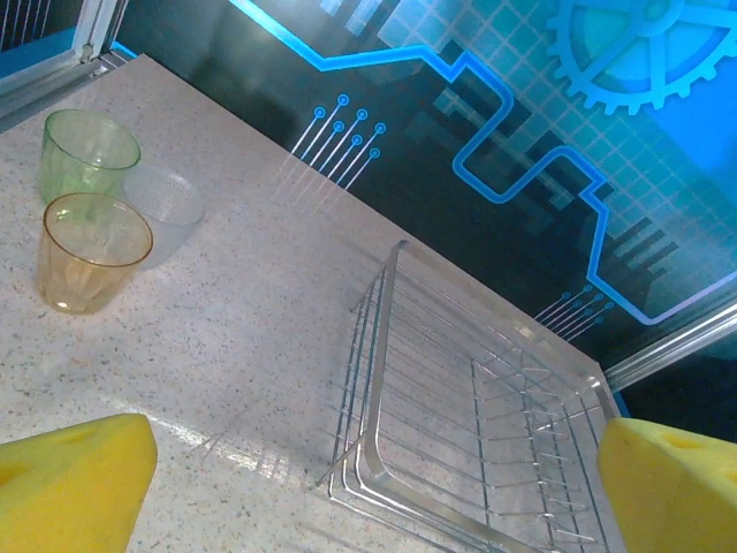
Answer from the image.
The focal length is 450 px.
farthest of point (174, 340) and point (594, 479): Point (594, 479).
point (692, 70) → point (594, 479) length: 63.7 centimetres.
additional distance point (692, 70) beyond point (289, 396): 20.7 centimetres.
